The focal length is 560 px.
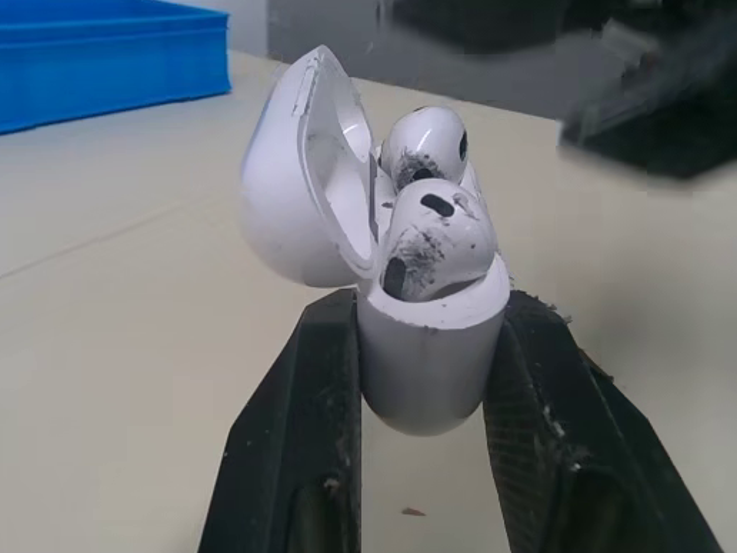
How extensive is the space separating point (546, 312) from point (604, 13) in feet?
0.299

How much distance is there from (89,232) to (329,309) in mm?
275

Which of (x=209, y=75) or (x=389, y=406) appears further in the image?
(x=209, y=75)

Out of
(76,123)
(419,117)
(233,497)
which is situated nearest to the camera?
(233,497)

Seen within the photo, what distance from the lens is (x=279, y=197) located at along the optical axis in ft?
0.224

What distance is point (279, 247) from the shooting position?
7.2cm

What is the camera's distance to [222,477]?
0.200 ft

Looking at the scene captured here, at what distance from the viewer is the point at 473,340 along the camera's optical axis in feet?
0.231

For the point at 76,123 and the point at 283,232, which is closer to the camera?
the point at 283,232

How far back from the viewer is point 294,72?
0.088 metres

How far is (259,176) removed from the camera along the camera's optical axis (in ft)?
0.229

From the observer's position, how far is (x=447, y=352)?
2.77 inches

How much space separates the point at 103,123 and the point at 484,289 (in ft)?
1.593

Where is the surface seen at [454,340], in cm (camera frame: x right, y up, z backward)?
(1.1, -0.8, -6.9)

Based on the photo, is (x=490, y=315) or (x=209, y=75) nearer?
(x=490, y=315)

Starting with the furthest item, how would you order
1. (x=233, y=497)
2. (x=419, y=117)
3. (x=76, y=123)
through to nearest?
(x=76, y=123) → (x=419, y=117) → (x=233, y=497)

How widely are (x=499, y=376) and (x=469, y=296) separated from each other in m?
0.013

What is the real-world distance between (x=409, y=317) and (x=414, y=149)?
29mm

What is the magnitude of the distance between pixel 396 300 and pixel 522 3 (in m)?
0.078

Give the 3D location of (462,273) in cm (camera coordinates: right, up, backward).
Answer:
(1.1, 0.0, -6.9)

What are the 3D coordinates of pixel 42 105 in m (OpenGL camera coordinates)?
(-0.263, 0.138, -0.446)

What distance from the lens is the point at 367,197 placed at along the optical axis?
80mm

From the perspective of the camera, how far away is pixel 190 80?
1.784 feet
